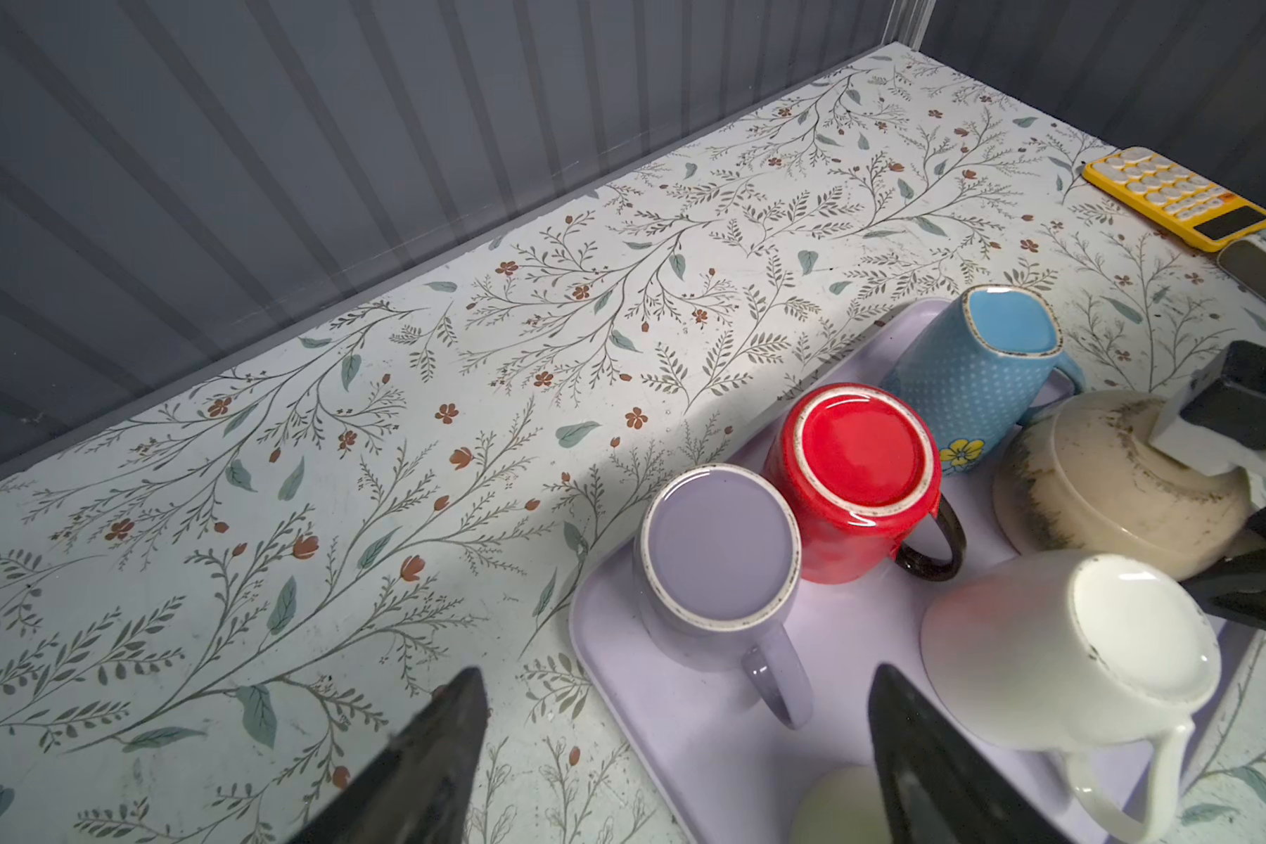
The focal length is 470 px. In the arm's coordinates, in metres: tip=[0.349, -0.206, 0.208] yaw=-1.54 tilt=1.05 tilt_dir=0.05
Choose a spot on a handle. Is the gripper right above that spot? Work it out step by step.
Handle: pixel (771, 663)
Spot straight below the gripper: (686, 733)
Error right in the image ≈ 0.040 m
Error up in the image ≈ 0.022 m
Image right, in the arm's axes = (cos(yaw), sin(yaw)) = (cos(-1.54), sin(-1.54)) = (0.031, -1.000)
Image up, in the arm's axes = (-sin(yaw), cos(yaw)) = (1.000, 0.031)
Move = error right · image right + error up · image up = 0.040 · (0.031, -1.000) + 0.022 · (1.000, 0.031) = (0.023, -0.039) m
Goal = tip + move = (0.349, -0.206) + (0.023, -0.039) = (0.372, -0.245) m
Distance to move = √(0.023² + (-0.039)²) = 0.045 m
Lined up (within 0.02 m)? 0.045 ≥ 0.02, so no
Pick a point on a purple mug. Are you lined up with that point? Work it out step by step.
Purple mug: pixel (719, 543)
Spot straight below the gripper: (686, 733)
Error right in the image ≈ 0.018 m
Error up in the image ≈ 0.066 m
Image right, in the arm's axes = (cos(yaw), sin(yaw)) = (cos(-1.54), sin(-1.54)) = (0.031, -1.000)
Image up, in the arm's axes = (-sin(yaw), cos(yaw)) = (1.000, 0.031)
Move = error right · image right + error up · image up = 0.018 · (0.031, -1.000) + 0.066 · (1.000, 0.031) = (0.067, -0.016) m
Goal = tip + move = (0.349, -0.206) + (0.067, -0.016) = (0.416, -0.222) m
Distance to move = √(0.067² + (-0.016)²) = 0.069 m
Lined up (within 0.02 m)? 0.069 ≥ 0.02, so no
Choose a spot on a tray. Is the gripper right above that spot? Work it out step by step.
Tray: pixel (733, 769)
Spot straight below the gripper: (686, 733)
Error right in the image ≈ 0.025 m
Error up in the image ≈ -0.016 m
Image right, in the arm's axes = (cos(yaw), sin(yaw)) = (cos(-1.54), sin(-1.54)) = (0.031, -1.000)
Image up, in the arm's axes = (-sin(yaw), cos(yaw)) = (1.000, 0.031)
Move = error right · image right + error up · image up = 0.025 · (0.031, -1.000) + (-0.016) · (1.000, 0.031) = (-0.015, -0.025) m
Goal = tip + move = (0.349, -0.206) + (-0.015, -0.025) = (0.334, -0.231) m
Distance to move = √((-0.015)² + (-0.025)²) = 0.029 m
Lined up (within 0.02 m)? 0.029 ≥ 0.02, so no
